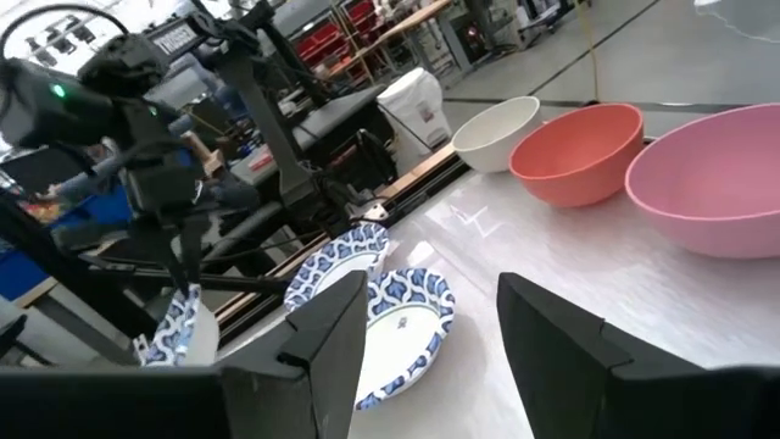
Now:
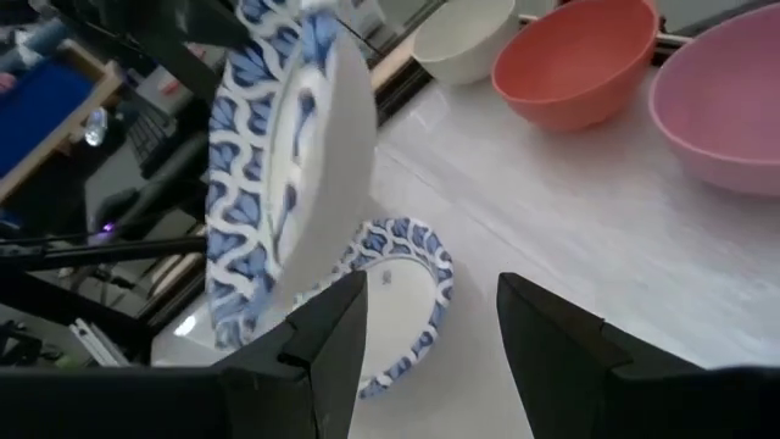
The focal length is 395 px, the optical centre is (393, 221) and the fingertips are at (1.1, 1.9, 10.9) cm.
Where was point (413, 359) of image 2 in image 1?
[407, 377]
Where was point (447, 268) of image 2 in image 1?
[449, 307]
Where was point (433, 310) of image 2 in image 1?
[431, 339]
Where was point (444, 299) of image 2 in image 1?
[442, 331]
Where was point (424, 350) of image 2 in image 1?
[418, 370]
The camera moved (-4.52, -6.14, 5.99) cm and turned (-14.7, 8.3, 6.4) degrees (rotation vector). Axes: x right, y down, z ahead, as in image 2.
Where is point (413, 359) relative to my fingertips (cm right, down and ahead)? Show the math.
Same point in image 1: (407, 377)
Lens distortion: small
Without the rotation = (407, 377) rotated by (14.7, -8.3, -6.4) degrees = (361, 270)
Shift in y = 270 - 359 = -89 px
Pixels from centre = 270 - 221 = 49 px
Depth = (focal length * move down - pixels from centre * move ahead) / shift = (395 * (-6.14) - 49 * 5.99) / (-89) = (-2425.3 - 293.51) / (-89) = -2718.81 / (-89) = 30.5 cm
Right of the camera = (x - centre x) * depth / focal length = (413 - 393) * 30.5 / 395 = 1.5 cm
Down from the camera = (y - centre y) * depth / focal length = (359 - 221) * 30.5 / 395 = 10.7 cm
From the fingertips = (right, down, depth) - fingertips = (1.5, 10.7, 30.5) - (1.1, 1.9, 10.9) = (0.4, 8.8, 19.6) cm
Is that point where the fingertips would close? no
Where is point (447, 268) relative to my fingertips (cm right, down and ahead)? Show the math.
Same point in image 1: (449, 307)
Lens distortion: small
Without the rotation = (449, 307) rotated by (14.7, -8.3, -6.4) degrees = (394, 201)
Shift in y = 201 - 268 = -67 px
Pixels from centre = 201 - 221 = -20 px
Depth = (focal length * move down - pixels from centre * move ahead) / shift = (395 * (-6.14) - (-20) * 5.99) / (-67) = (-2425.3 - (-119.8)) / (-67) = -2305.5 / (-67) = 34.4 cm
Right of the camera = (x - centre x) * depth / focal length = (447 - 393) * 34.4 / 395 = 4.7 cm
Down from the camera = (y - centre y) * depth / focal length = (268 - 221) * 34.4 / 395 = 4.1 cm
From the fingertips = (right, down, depth) - fingertips = (4.7, 4.1, 34.4) - (1.1, 1.9, 10.9) = (3.6, 2.2, 23.5) cm
Is that point where the fingertips would close? no
